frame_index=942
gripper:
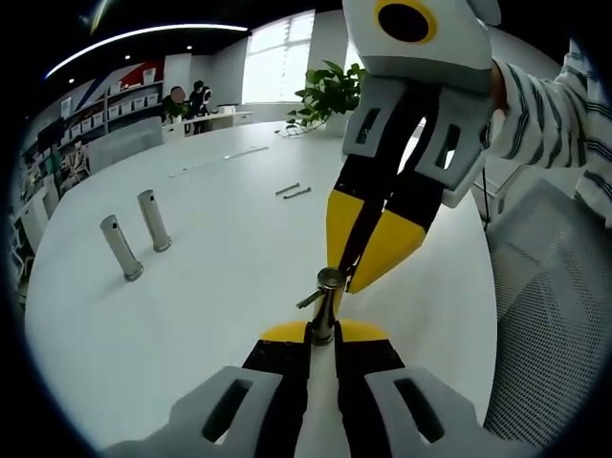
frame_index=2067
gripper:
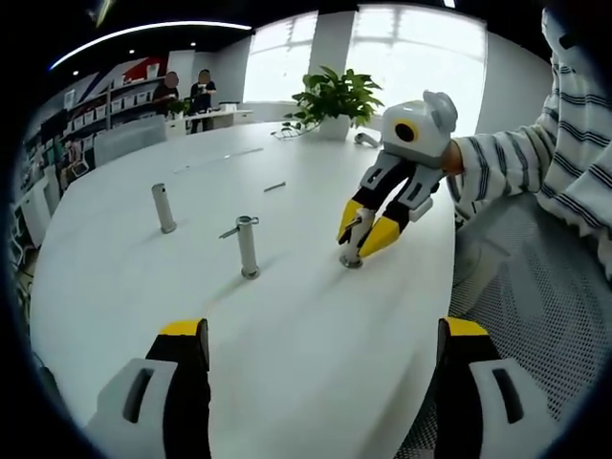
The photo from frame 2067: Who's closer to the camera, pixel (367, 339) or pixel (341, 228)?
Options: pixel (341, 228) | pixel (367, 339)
pixel (367, 339)
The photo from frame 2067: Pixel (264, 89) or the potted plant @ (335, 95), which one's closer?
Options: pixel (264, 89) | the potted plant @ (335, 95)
the potted plant @ (335, 95)
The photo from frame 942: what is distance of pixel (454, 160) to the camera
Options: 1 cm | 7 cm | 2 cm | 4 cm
7 cm
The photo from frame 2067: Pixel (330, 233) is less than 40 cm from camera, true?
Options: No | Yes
Yes
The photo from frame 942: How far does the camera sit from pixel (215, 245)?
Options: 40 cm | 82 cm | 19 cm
19 cm
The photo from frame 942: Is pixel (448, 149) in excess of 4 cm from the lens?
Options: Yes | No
Yes
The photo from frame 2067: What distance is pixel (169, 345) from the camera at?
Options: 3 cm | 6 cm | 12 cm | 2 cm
6 cm
